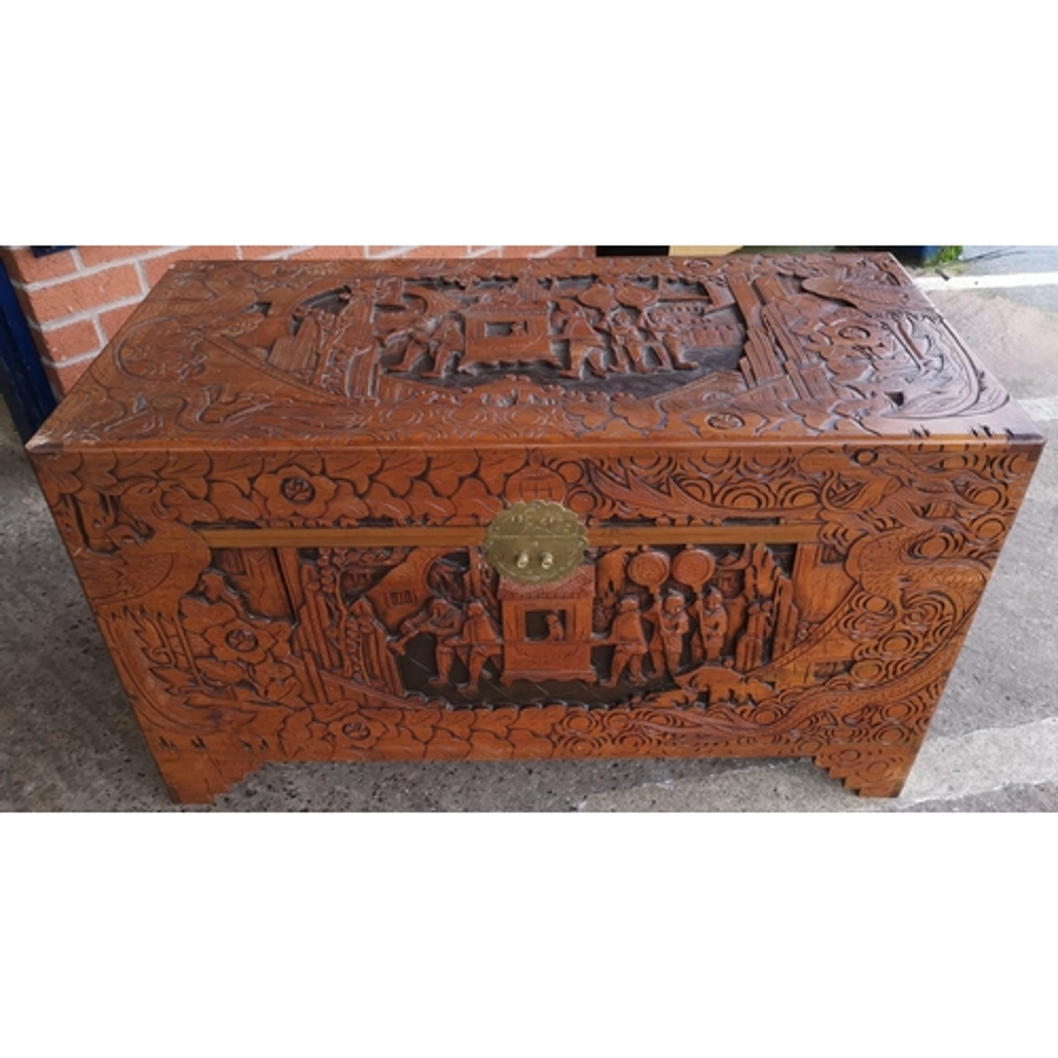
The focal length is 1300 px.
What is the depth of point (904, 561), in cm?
135.8
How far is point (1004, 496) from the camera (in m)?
1.31
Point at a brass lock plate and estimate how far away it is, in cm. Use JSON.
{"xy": [536, 542], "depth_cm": 134.0}
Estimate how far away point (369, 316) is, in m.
1.53
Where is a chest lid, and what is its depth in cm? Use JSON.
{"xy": [532, 356], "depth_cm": 142.9}
